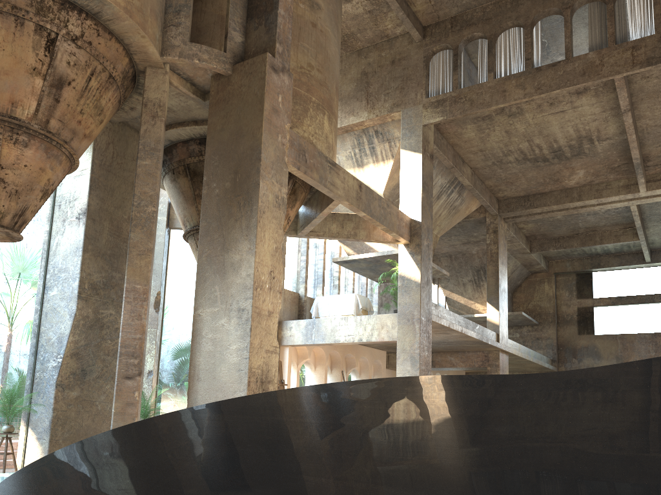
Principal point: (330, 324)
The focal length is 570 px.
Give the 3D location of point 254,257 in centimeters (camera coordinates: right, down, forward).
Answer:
(-101, -89, 758)

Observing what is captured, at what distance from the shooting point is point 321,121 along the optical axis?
11.0 metres

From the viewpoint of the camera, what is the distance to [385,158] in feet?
52.5

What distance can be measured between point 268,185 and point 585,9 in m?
14.4

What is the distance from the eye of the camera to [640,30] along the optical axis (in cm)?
1228

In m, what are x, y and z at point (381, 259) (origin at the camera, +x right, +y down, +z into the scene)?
(1.57, -1.98, 17.33)

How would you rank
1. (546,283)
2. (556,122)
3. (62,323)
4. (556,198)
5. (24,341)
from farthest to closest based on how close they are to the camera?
1. (24,341)
2. (546,283)
3. (556,198)
4. (556,122)
5. (62,323)

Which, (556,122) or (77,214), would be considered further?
(556,122)

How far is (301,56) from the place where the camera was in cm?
1066

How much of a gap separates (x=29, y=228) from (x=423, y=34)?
125 ft

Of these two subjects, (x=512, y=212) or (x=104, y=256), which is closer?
(x=104, y=256)

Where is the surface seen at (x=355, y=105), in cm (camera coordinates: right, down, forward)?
(70, -605, 1566)

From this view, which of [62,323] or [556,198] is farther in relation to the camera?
[556,198]

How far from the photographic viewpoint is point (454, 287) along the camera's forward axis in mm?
27074

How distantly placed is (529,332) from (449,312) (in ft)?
45.7

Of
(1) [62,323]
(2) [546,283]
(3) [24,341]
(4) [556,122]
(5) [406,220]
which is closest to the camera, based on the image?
(1) [62,323]

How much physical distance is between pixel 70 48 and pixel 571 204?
16809 millimetres

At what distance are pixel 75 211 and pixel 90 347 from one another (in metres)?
2.33

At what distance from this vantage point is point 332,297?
16357 mm

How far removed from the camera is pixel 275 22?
27.3 feet

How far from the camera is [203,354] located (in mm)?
7812

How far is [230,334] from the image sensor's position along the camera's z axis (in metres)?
7.60

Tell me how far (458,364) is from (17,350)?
115 ft
